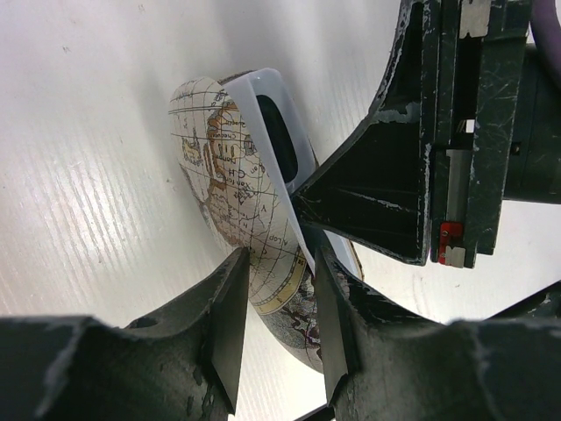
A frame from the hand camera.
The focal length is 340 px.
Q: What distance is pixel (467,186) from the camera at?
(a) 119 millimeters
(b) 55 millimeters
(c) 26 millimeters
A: (a) 119 millimeters
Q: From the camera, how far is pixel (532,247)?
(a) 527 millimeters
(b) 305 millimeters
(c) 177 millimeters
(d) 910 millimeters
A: (b) 305 millimeters
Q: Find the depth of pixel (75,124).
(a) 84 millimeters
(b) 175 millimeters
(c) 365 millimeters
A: (b) 175 millimeters
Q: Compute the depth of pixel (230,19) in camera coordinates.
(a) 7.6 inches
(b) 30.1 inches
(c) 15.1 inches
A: (a) 7.6 inches
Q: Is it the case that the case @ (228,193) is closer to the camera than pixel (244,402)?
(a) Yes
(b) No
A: (a) Yes
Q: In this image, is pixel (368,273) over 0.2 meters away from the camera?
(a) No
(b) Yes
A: (b) Yes
